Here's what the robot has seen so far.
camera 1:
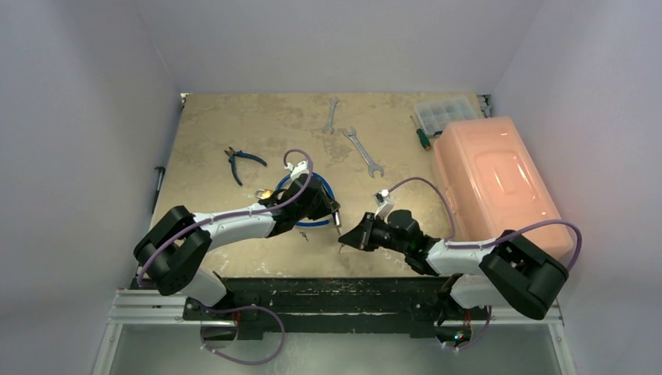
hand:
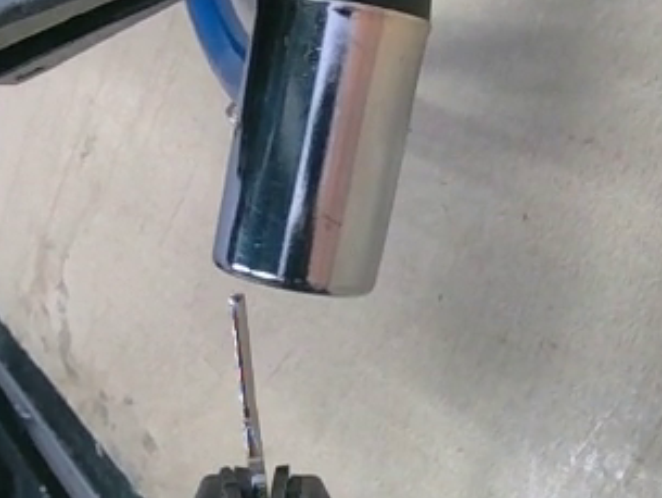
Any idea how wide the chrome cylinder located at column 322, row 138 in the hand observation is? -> 0.9 inches.
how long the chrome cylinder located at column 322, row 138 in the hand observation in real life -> 1.5 inches.
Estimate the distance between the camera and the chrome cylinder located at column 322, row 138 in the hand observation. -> 4.9 inches.
